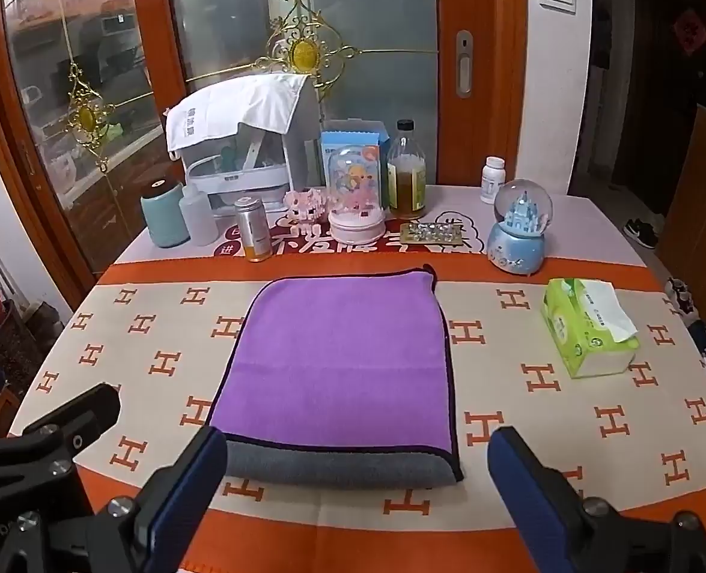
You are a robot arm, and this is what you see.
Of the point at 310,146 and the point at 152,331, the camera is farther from the point at 310,146.
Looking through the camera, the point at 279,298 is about 565 mm away.
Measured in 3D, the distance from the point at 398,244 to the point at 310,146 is 376 mm.
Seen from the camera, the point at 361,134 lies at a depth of 666 mm.
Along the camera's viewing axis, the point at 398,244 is 667 mm out.
